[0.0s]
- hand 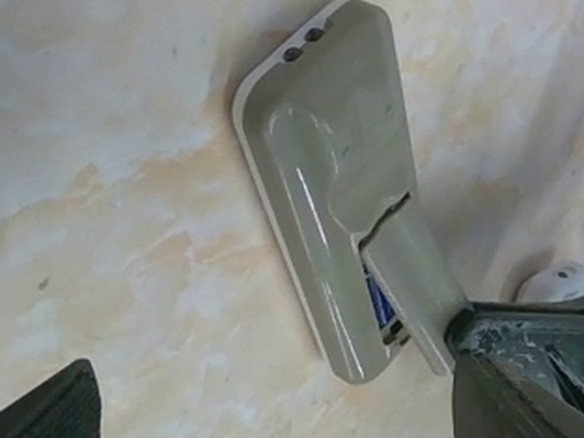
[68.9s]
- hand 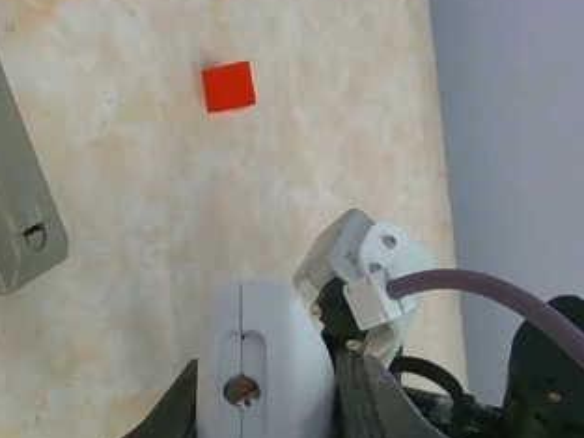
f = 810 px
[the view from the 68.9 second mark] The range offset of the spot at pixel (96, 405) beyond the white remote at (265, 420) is 10.7 inches.
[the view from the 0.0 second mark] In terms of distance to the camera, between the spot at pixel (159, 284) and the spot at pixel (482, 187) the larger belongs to the spot at pixel (482, 187).
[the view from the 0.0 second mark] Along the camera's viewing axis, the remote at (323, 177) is 8.1 inches out.
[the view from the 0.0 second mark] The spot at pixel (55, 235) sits 6.9 inches from the camera.
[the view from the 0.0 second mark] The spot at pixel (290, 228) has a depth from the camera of 8.5 inches.
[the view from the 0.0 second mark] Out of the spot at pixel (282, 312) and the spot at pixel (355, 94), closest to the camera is the spot at pixel (355, 94).
